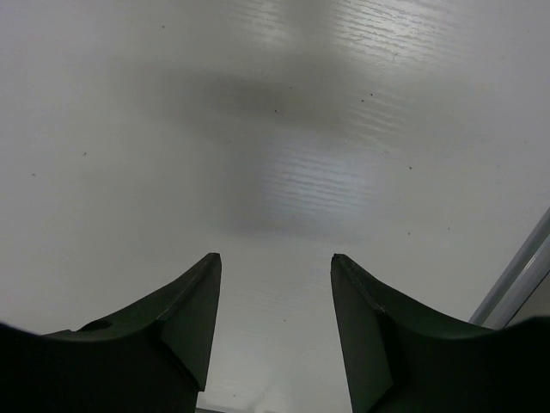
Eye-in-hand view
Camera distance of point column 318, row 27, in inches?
6.2 in
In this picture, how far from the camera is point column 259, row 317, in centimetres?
26.2 cm
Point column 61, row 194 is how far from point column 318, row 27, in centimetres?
18.6 cm
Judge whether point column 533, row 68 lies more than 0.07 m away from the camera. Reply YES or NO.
YES
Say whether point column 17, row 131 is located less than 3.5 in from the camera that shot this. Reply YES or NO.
NO
